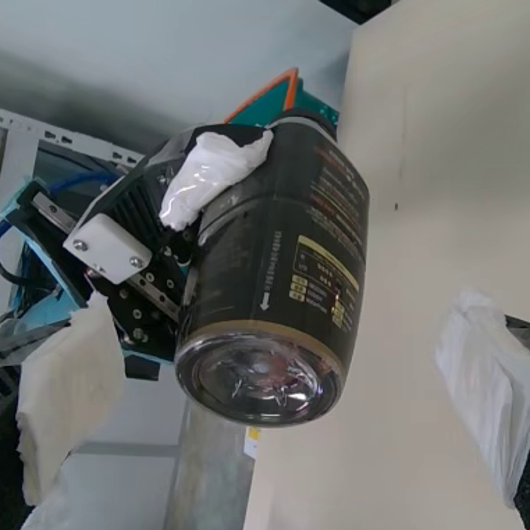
I'd like to know the width of the can. In cm, please. Just the number. 7
How far away from the viewer does the can sit, in cm? Just the number. 18
